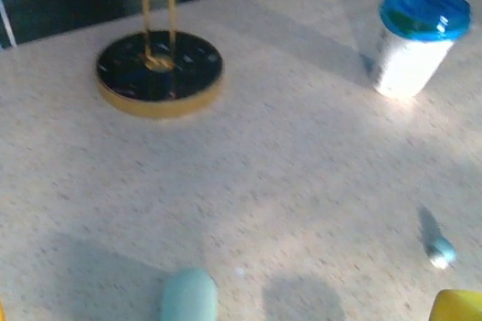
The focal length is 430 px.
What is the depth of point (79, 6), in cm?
58.3
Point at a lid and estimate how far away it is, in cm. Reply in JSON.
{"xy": [420, 11], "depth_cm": 46.5}
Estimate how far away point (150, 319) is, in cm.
33.2
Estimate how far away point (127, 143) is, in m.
0.457
